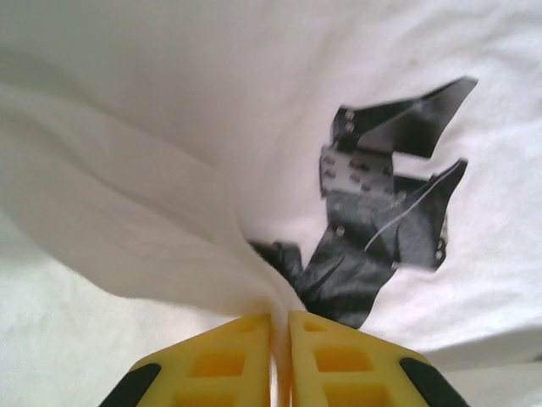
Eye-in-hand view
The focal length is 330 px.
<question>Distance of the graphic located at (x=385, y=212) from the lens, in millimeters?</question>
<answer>~135 mm</answer>
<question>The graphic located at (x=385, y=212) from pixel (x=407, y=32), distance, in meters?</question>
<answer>~0.068 m</answer>
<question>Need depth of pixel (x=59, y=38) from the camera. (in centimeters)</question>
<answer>~10.2 cm</answer>
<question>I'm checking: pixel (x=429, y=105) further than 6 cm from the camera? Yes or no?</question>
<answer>Yes</answer>
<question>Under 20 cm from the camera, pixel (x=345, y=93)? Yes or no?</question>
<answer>Yes</answer>
